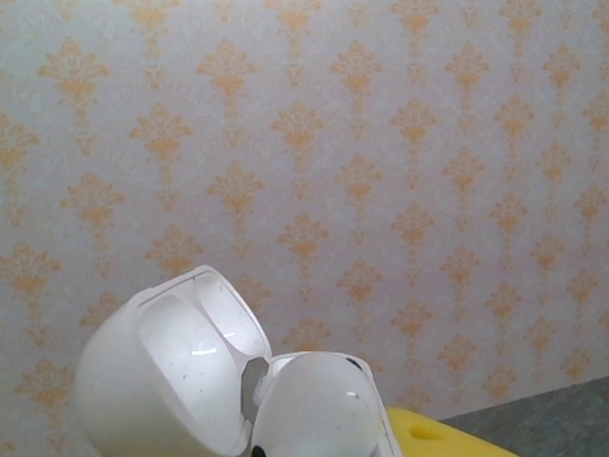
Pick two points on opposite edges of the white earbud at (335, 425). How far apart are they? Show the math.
Real size ≈ 1.7 cm
Opposite edges: (254, 425), (382, 425)
Size in the image = 382 - 254 = 128 px
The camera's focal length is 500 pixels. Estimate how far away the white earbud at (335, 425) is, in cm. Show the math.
Depth = focal length × real size / size in the image = 500 × 1.7 / 128 = 6.6 cm
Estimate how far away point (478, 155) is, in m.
0.62
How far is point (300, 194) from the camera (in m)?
0.56
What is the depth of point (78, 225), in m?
0.50
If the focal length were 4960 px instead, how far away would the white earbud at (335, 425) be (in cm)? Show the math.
Depth = focal length × real size / size in the image = 4960 × 1.7 / 128 = 65.9 cm
